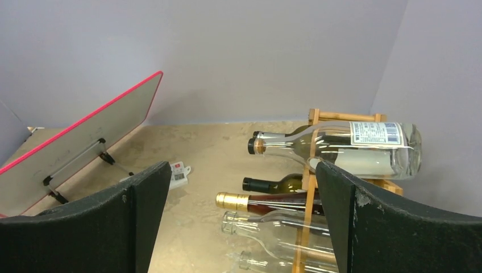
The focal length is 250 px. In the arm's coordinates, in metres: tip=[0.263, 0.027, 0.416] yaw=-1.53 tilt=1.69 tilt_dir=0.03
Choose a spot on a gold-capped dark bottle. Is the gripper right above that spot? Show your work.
Gold-capped dark bottle: at (267, 201)
Going straight down, the gripper lands: below the picture
Offset right in the picture ≈ 0.011 m
Offset up in the picture ≈ 0.131 m
Picture right, in the arm's axes = (cos(yaw), sin(yaw)) = (cos(-1.53), sin(-1.53)) = (0.041, -0.999)
Picture up, in the arm's axes = (-sin(yaw), cos(yaw)) = (0.999, 0.041)
Move = offset right × picture right + offset up × picture up = 0.011 × (0.041, -0.999) + 0.131 × (0.999, 0.041) = (0.131, -0.006) m
Target = tip + move = (0.263, 0.027) + (0.131, -0.006) = (0.394, 0.021) m
Length of the move = √(0.131² + (-0.006)²) = 0.131 m
Lined up (within 0.02 m)? 0.131 ≥ 0.02, so no
